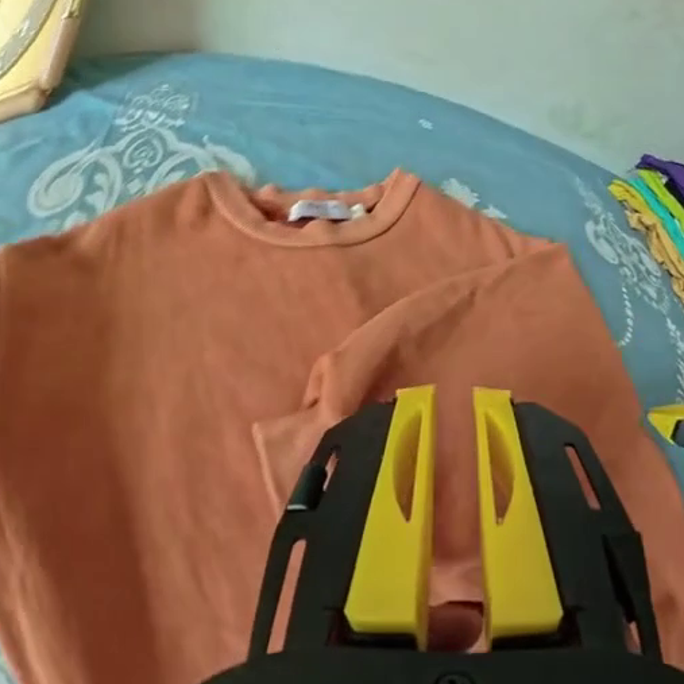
the spot at pixel (656, 172) distance to camera	578 mm
the spot at pixel (479, 364) vs the spot at pixel (549, 270) closest	the spot at pixel (479, 364)
nearer item, the spot at pixel (339, 266) vs the spot at pixel (246, 633)	the spot at pixel (246, 633)
